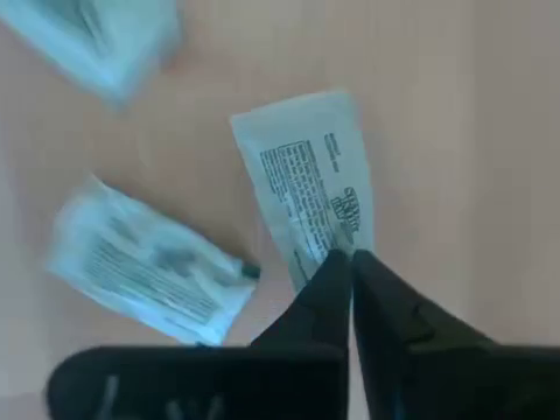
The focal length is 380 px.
Depth estimate for the sachet at <324, 238>, please. Use a full sentence. Don't guess: give "unknown" if it isn't shown.
Answer:
The estimated depth of the sachet at <324, 238> from the camera is 11.4 cm.
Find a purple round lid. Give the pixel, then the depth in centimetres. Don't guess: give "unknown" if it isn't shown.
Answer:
unknown
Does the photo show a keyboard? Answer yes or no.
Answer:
No
